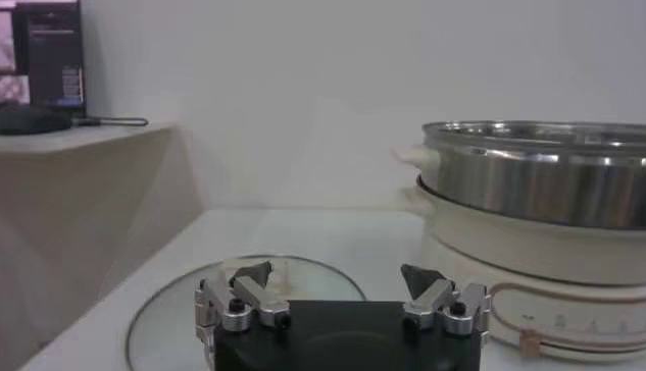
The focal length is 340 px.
**Tell me the distance from the viewpoint to the steamer @ (538, 202).
A: 7 centimeters
B: 15 centimeters
C: 30 centimeters
D: 4 centimeters**
C

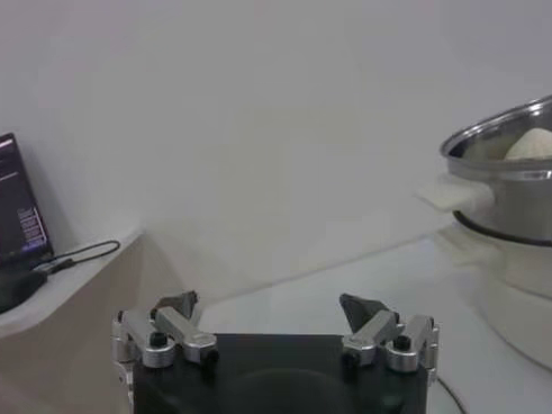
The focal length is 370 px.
**Tell me the distance from the viewpoint to the baozi @ (543, 142).
A: 66 centimeters
B: 43 centimeters**
B

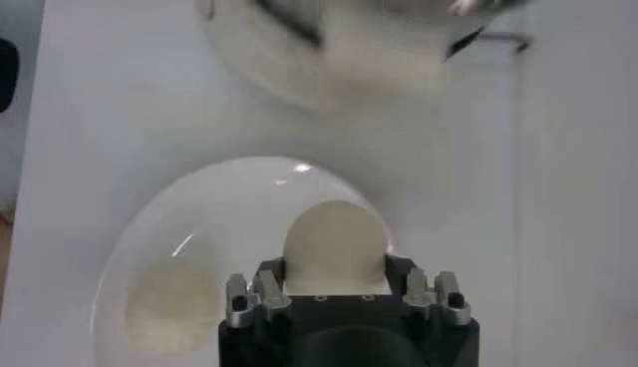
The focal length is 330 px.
**Tell me the distance from the viewpoint to the held bun @ (334, 246).
A: 31 centimeters
B: 22 centimeters
C: 44 centimeters
D: 15 centimeters**
B

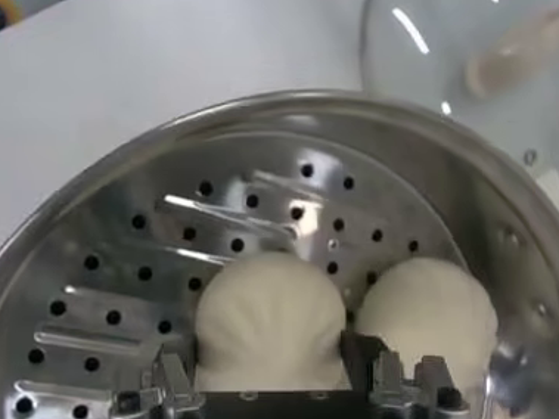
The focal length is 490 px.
**Tell me the distance from the viewpoint to the point at (503, 291).
A: 12 centimeters
B: 27 centimeters**
B

